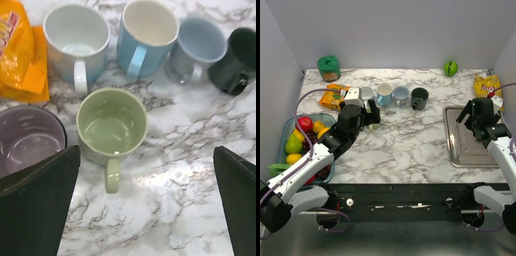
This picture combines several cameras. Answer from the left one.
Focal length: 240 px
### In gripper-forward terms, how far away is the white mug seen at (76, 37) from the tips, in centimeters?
27.2 centimeters or so.

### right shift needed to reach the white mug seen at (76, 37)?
No

